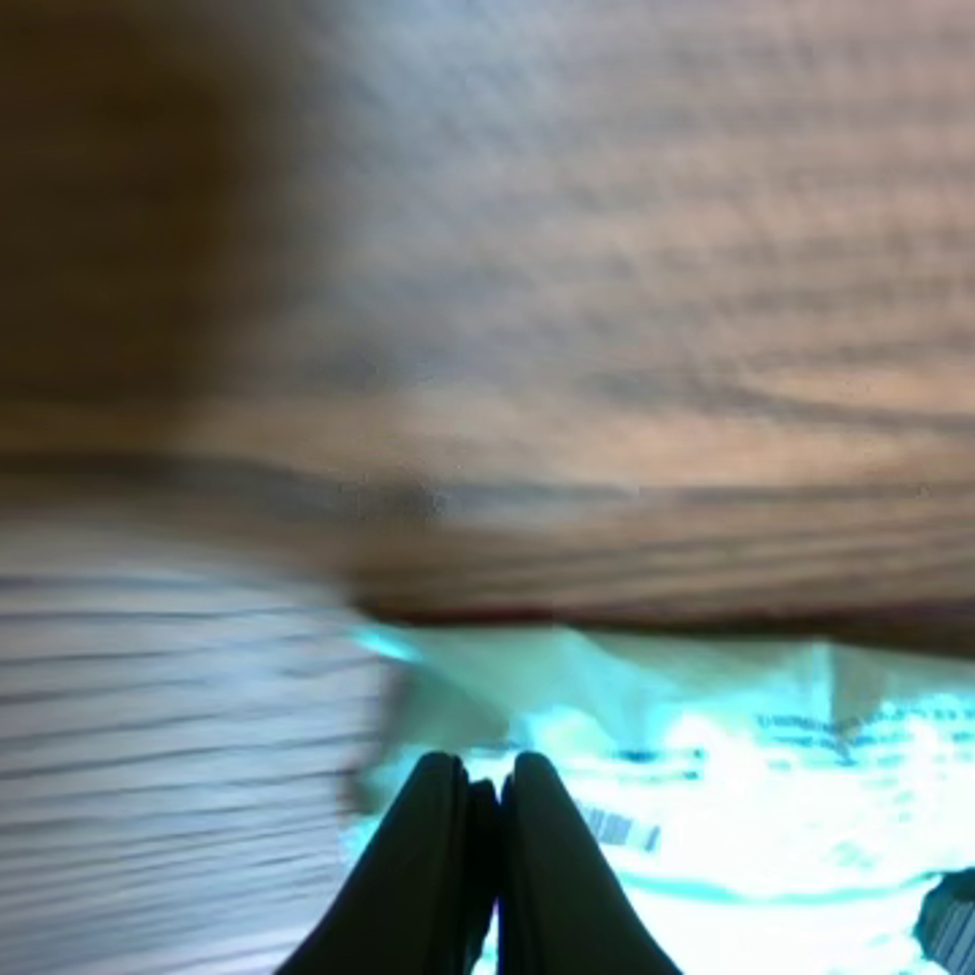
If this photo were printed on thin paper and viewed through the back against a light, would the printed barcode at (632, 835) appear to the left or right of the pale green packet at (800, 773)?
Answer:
right
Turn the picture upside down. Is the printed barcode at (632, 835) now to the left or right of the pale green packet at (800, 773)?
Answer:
right
